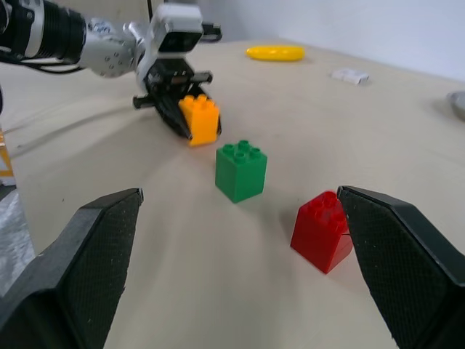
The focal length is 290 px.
**Question:** With respect to the green cube at (241, 163), what is the relative position of the red cube at (322, 239) along the camera's left/right, up/down and forward/back axes? Measure in cm. Count right and down and forward as positive.
**Answer:** (+4.8, +4.9, -4.9)

**Question:** Is the green cube at (241, 163) too wide for gripper fingers that max out at 2.5 centimeters? (yes/no)
**Answer:** Yes.

